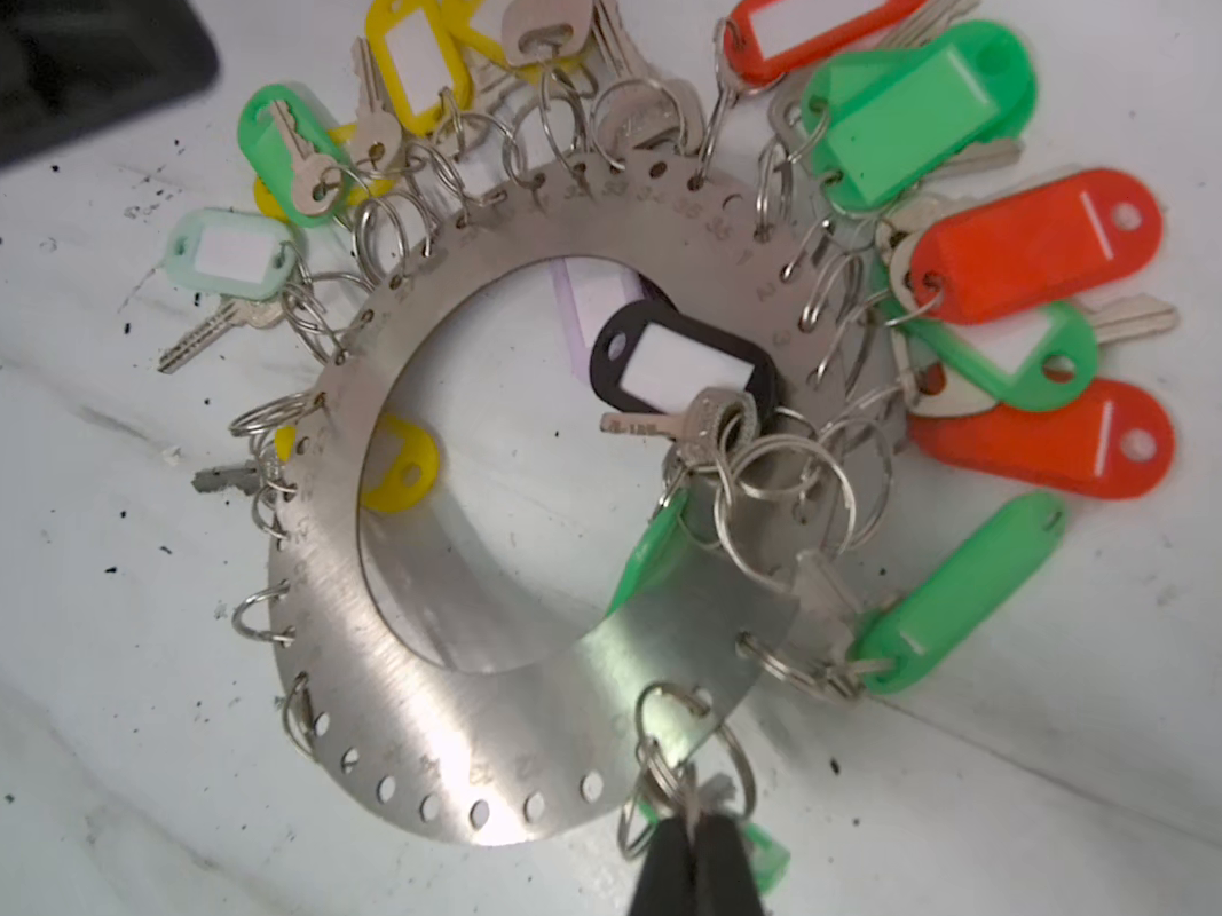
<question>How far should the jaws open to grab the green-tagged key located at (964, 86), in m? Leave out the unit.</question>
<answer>0.022</answer>
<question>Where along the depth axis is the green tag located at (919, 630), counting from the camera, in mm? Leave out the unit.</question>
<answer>147</answer>
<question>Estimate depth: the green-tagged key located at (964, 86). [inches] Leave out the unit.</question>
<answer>6.3</answer>
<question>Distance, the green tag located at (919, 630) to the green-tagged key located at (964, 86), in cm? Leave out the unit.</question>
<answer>10.4</answer>
